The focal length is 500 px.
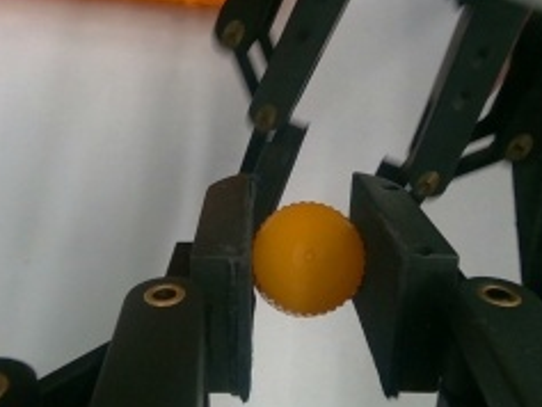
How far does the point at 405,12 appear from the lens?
311 mm

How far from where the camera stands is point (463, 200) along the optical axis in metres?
0.28

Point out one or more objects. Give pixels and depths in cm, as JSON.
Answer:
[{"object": "ribbed orange cap", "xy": [309, 259], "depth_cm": 8.3}]

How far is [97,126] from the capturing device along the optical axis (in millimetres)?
268

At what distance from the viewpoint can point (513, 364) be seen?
2.34 inches

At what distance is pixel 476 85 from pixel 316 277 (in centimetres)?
6.2

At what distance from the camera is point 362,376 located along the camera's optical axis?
0.816 feet

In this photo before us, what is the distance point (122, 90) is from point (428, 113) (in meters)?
0.20

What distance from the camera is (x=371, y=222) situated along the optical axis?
0.291 ft

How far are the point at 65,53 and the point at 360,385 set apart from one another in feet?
0.79

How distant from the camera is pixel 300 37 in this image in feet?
0.39

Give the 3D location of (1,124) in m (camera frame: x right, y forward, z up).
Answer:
(-0.146, 0.262, 0.043)

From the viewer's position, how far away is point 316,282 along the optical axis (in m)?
0.08

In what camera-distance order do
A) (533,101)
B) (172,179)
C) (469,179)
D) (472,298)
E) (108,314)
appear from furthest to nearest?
1. (469,179)
2. (172,179)
3. (108,314)
4. (533,101)
5. (472,298)

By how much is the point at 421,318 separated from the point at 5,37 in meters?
0.29

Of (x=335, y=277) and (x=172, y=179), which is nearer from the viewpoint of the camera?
(x=335, y=277)

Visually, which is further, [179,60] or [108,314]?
[179,60]

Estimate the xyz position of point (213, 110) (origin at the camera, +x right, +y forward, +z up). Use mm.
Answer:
(-32, 278, 52)
